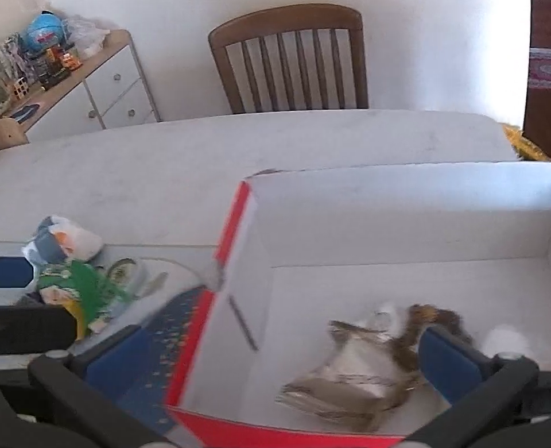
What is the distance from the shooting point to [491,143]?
511 mm

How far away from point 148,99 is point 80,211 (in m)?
0.975

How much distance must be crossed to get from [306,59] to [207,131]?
679 millimetres

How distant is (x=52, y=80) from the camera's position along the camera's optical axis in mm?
1107

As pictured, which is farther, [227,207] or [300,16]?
[300,16]

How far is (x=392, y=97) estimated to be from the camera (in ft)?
4.333

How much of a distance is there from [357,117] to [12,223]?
0.591 metres

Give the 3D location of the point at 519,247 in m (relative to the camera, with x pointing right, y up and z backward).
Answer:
(0.228, -0.021, -0.353)

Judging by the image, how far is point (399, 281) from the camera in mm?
381

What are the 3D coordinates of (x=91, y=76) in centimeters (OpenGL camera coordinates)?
(-55.7, 44.7, -115.1)

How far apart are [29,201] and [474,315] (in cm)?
70.2

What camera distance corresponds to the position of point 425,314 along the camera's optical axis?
1.055 feet

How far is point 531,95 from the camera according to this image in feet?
6.736

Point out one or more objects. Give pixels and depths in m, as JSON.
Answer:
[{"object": "wooden chair", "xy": [290, 58], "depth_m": 1.242}, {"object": "foil packet", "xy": [348, 385], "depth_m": 0.268}, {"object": "box", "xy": [239, 219], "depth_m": 0.338}]

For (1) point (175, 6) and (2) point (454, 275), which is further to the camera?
(1) point (175, 6)

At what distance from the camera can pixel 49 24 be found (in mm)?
1215

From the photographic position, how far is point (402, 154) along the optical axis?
53.0 cm

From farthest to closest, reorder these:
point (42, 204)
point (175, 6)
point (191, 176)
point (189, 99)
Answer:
point (189, 99) → point (175, 6) → point (42, 204) → point (191, 176)
